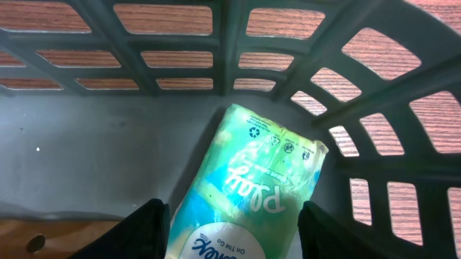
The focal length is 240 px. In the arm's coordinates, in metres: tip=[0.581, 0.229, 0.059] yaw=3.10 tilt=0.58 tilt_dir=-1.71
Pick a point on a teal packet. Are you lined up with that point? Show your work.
Teal packet: pixel (234, 222)
Going straight down, the gripper lands at: (227, 209)
Gap right in the picture ≈ 0.002 m
Gap up in the picture ≈ -0.006 m
Picture right, in the arm's axes = (cos(yaw), sin(yaw)) = (cos(3.10), sin(3.10)) = (-0.999, 0.042)
Picture up, in the arm's axes = (-sin(yaw), cos(yaw)) = (-0.042, -0.999)
Move = gap right × picture right + gap up × picture up = 0.002 × (-0.999, 0.042) + (-0.006) × (-0.042, -0.999) = (-0.002, 0.006) m
Goal = tip + move = (0.581, 0.229) + (-0.002, 0.006) = (0.579, 0.235) m
Length of the move = √((-0.002)² + 0.006²) = 0.006 m
Lined up (within 0.02 m)? 0.006 < 0.02, so yes
